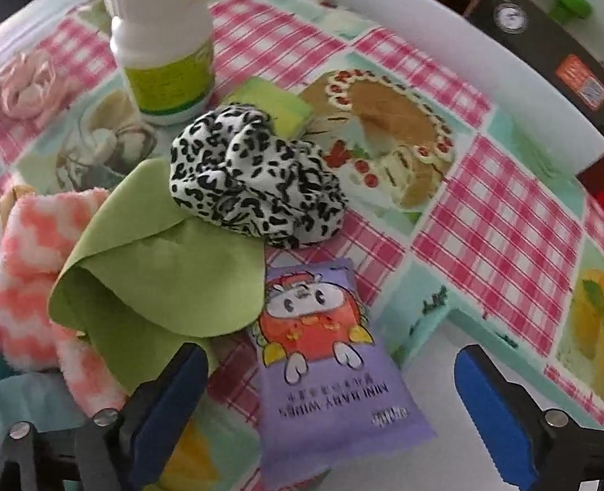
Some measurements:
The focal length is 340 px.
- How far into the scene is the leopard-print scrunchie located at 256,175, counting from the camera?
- approximately 14 cm
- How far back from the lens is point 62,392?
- approximately 10 cm
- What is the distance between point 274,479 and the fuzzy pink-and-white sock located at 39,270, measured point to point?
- approximately 11 cm
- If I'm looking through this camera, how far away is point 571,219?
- approximately 21 cm
